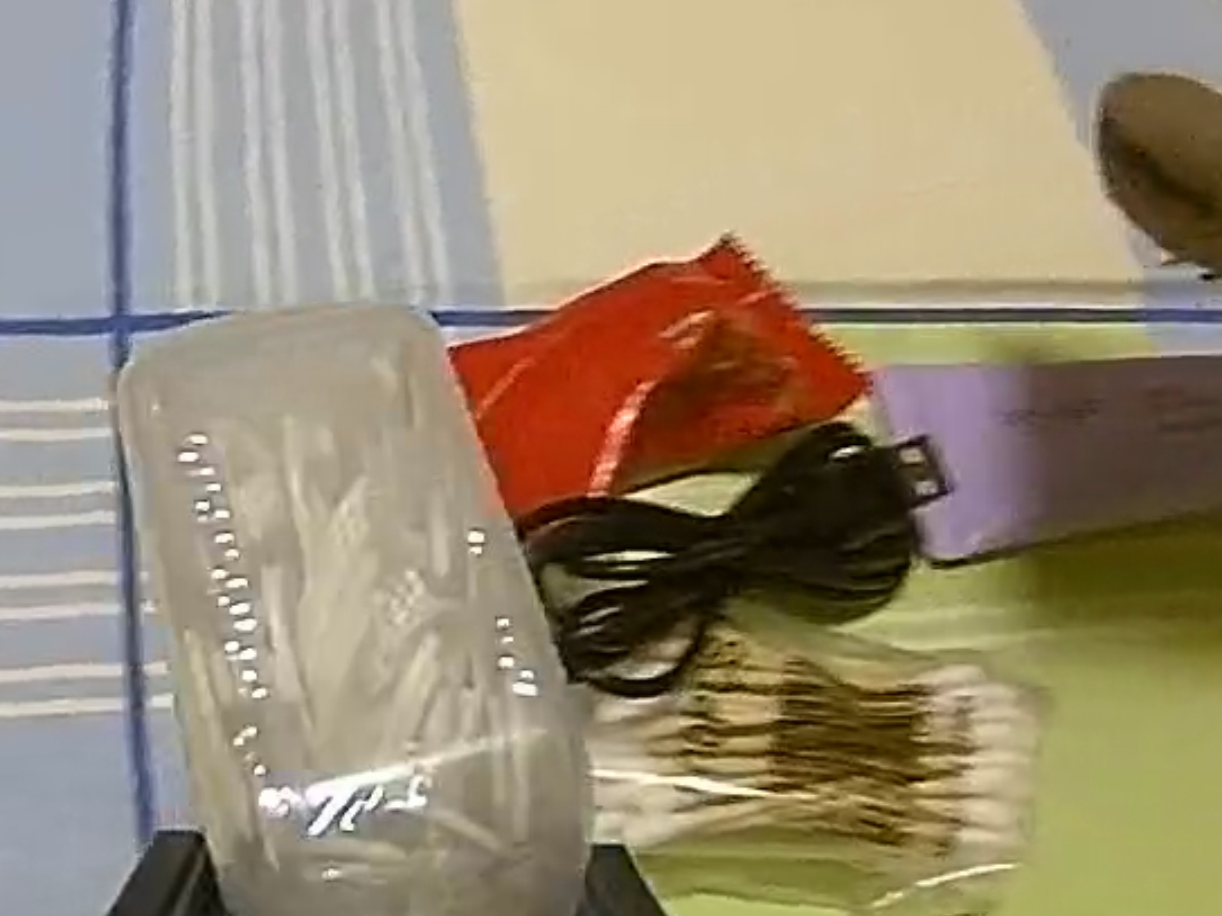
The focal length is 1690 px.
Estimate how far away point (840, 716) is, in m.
0.25
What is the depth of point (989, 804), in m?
0.24
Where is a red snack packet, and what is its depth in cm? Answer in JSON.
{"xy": [671, 367], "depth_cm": 28.1}
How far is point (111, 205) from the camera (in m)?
0.32
